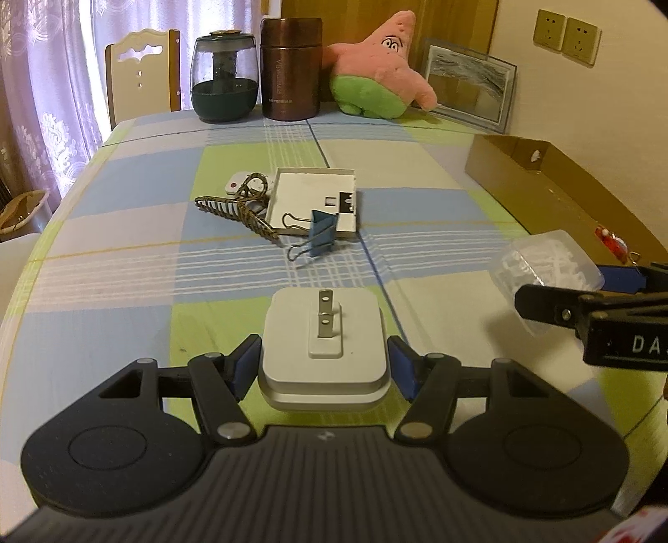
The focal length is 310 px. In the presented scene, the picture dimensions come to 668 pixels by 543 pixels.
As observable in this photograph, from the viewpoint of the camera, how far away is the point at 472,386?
0.09 m

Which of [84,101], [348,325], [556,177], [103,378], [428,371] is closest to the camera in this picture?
[428,371]

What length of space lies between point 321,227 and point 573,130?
1.782 feet

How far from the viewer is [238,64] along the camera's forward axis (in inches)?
17.60

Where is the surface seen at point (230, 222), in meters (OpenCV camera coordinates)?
(-0.095, -0.043, 0.304)

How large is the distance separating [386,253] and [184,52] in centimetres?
136.1

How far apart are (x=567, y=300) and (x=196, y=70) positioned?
0.58m

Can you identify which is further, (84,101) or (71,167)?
(71,167)

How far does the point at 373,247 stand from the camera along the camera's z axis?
0.959ft

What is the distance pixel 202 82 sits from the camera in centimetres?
44.6

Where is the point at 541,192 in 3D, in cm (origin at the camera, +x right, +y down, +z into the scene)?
(25.2, -8.5, 29.3)

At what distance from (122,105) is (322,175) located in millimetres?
1170

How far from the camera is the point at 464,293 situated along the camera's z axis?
259mm

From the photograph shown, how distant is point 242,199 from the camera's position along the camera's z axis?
0.29 meters

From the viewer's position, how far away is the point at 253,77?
1.573 ft

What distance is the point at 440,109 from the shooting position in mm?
584

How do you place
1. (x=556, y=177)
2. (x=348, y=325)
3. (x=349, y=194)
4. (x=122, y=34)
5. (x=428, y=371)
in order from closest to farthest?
(x=428, y=371) → (x=348, y=325) → (x=349, y=194) → (x=556, y=177) → (x=122, y=34)

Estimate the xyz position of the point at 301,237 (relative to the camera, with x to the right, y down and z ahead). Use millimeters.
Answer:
(-23, -27, 297)

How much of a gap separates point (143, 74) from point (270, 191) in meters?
1.05

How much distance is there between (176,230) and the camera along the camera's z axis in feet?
0.95

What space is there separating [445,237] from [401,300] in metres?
0.10

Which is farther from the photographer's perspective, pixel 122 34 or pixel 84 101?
pixel 84 101
